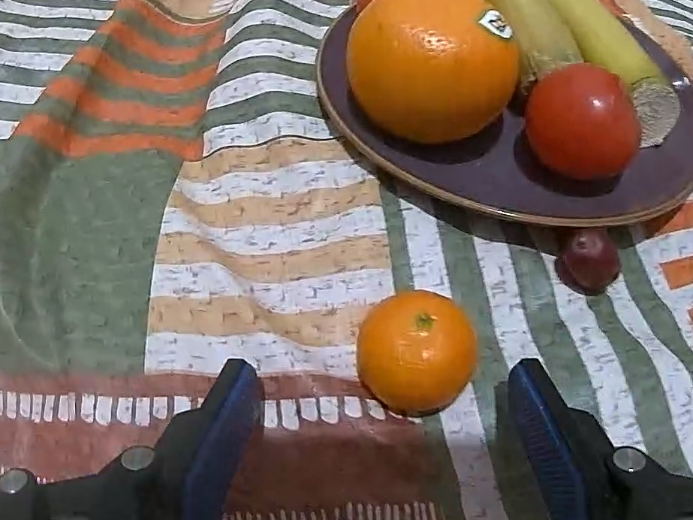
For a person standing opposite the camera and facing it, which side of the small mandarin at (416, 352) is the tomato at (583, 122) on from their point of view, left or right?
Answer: Left
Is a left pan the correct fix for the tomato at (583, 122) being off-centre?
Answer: No
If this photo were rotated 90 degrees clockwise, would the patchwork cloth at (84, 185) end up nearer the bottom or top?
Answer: Top
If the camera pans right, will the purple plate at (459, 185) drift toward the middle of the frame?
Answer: Yes
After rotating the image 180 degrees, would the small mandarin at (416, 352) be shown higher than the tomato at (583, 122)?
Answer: Yes
